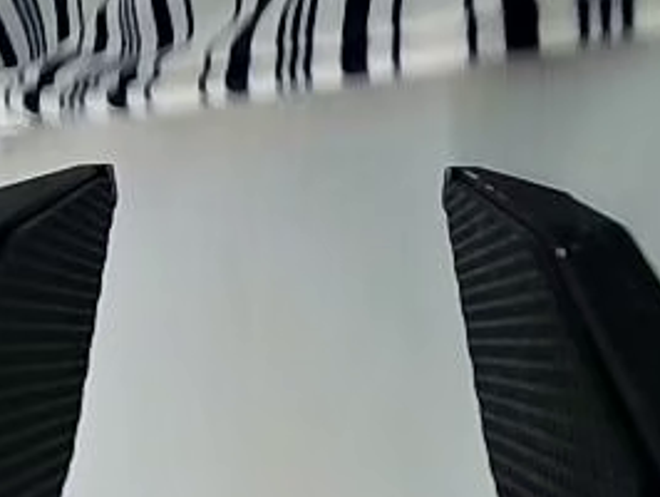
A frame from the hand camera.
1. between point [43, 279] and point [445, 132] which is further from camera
Point [445, 132].
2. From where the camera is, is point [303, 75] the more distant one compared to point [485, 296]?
Yes.
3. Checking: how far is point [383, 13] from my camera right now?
About 0.107 meters.
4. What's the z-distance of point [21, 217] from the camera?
About 0.075 meters.
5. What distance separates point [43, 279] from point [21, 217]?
About 0.007 meters.
